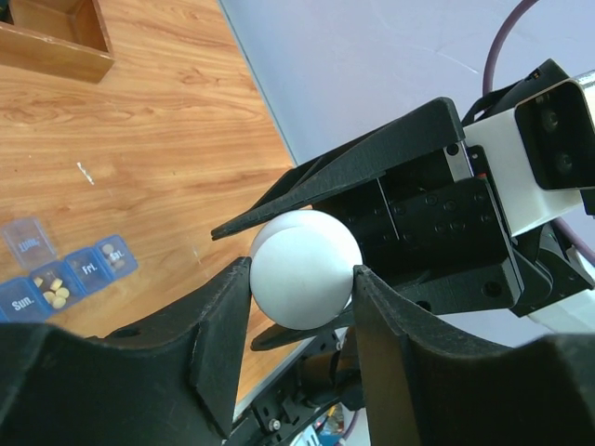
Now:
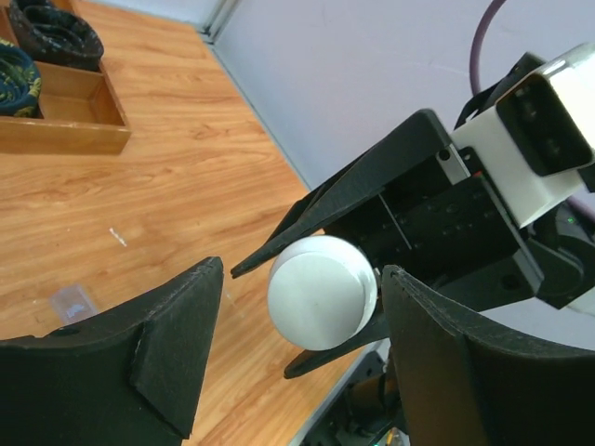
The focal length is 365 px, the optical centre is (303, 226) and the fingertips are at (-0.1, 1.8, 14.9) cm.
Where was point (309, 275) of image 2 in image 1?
[299, 252]
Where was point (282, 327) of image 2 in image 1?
[263, 302]
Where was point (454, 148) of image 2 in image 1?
[463, 144]
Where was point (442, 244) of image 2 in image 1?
[432, 240]
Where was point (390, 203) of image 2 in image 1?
[385, 189]
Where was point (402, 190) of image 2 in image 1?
[398, 177]
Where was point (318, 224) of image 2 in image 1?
[312, 198]
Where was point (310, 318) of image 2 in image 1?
[294, 296]
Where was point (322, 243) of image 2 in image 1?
[314, 219]
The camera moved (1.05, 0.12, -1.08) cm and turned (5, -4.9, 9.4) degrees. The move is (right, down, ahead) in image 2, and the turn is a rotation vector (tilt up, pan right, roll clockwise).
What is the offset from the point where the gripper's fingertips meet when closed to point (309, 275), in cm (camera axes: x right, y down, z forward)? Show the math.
In image 1: (299, 252)
Lens distortion: small
With the camera's turn undone = (299, 252) rotated by (-5, 4.9, -9.4) degrees = (337, 282)
Disparity in x = 337 - 309 = 28 px
Pixels from centre = 337 - 303 = 34 px
Depth = (focal length * move right - pixels from centre * move ahead) / disparity = (365 * 1.05 - 34 * (-1.08)) / 28 = (383.25 - (-36.72)) / 28 = 419.97 / 28 = 15.0 cm
Right of the camera = (x - centre x) * depth / focal length = (309 - 303) * 15.0 / 365 = 0.2 cm
Down from the camera = (y - centre y) * depth / focal length = (275 - 226) * 15.0 / 365 = 2.0 cm
From the fingertips = (right, down, depth) - fingertips = (0.2, 2.0, 15.0) - (-0.1, 1.8, 14.9) = (0.3, 0.2, 0.1) cm
Between the fingers? yes
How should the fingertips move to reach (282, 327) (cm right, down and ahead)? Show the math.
In image 1: (263, 302)
Lens distortion: small
With the camera's turn undone = (263, 302) rotated by (-5, 4.9, -9.4) degrees = (310, 339)
Disparity in x = 310 - 282 = 28 px
Pixels from centre = 310 - 303 = 7 px
Depth = (focal length * move right - pixels from centre * move ahead) / disparity = (365 * 1.05 - 7 * (-1.08)) / 28 = (383.25 - (-7.56)) / 28 = 390.81 / 28 = 14.0 cm
Right of the camera = (x - centre x) * depth / focal length = (282 - 303) * 14.0 / 365 = -0.8 cm
Down from the camera = (y - centre y) * depth / focal length = (327 - 226) * 14.0 / 365 = 3.9 cm
From the fingertips = (right, down, depth) - fingertips = (-0.8, 3.9, 14.0) - (-0.1, 1.8, 14.9) = (-0.7, 2.1, -0.9) cm
Between the fingers? yes
